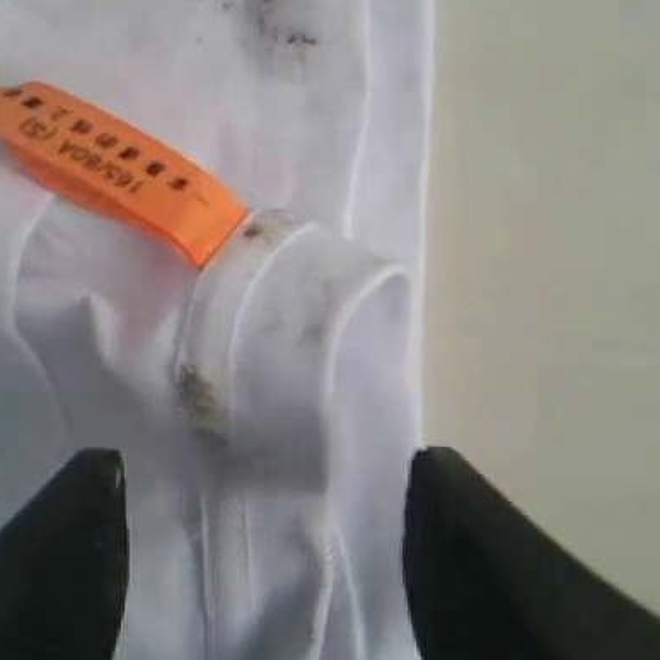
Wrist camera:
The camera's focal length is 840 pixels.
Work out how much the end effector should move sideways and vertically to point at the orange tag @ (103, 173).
Left 2.6 centimetres and up 3.9 centimetres.

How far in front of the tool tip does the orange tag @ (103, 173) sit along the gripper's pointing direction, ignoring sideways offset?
3.9 centimetres.

